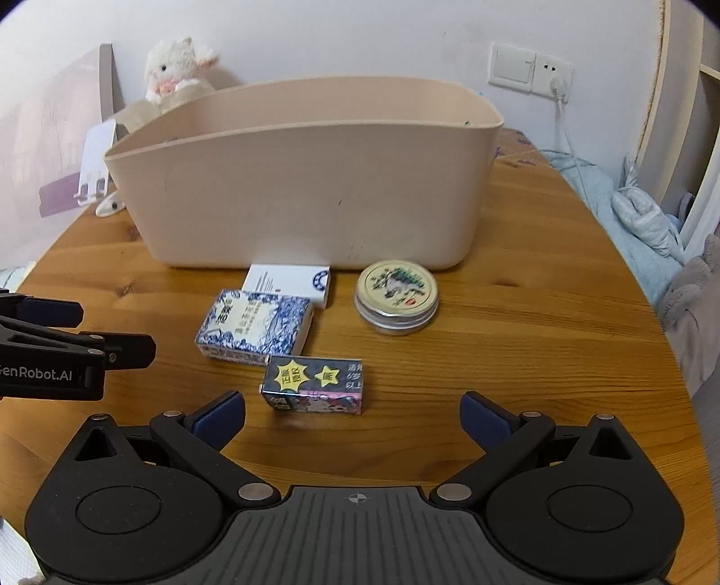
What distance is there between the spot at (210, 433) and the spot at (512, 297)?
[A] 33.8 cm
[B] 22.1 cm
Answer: [B]
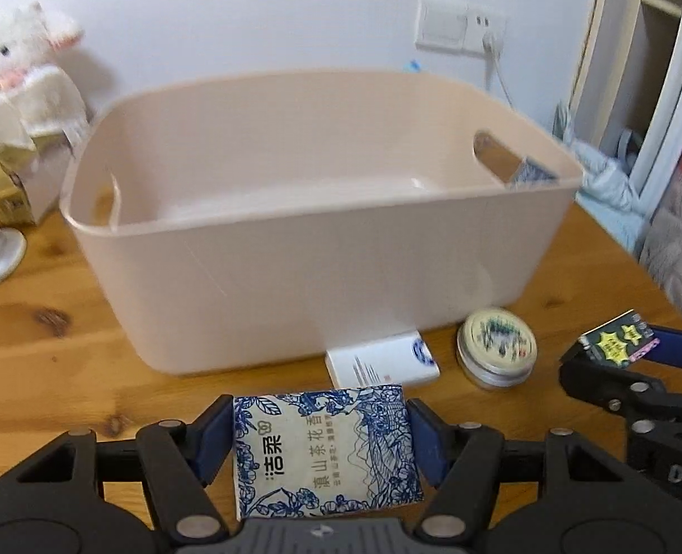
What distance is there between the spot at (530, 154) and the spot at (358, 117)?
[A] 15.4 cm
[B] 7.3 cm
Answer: [A]
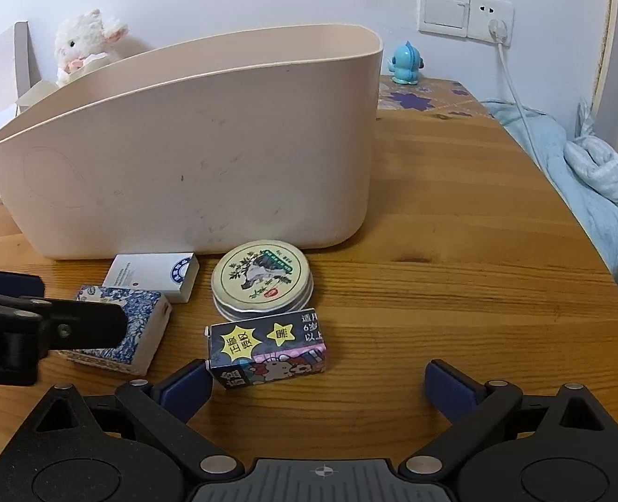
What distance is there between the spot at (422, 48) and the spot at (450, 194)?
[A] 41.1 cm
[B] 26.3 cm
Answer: [A]
